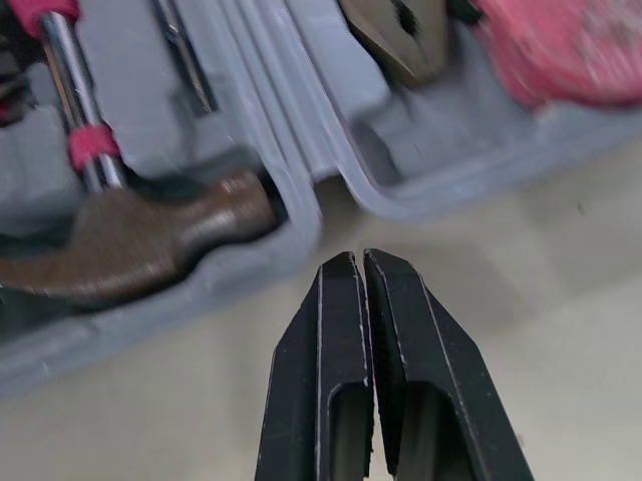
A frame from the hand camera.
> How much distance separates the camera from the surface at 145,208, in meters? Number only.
0.094
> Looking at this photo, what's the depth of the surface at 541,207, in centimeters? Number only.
11.1
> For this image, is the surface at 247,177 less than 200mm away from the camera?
Yes.
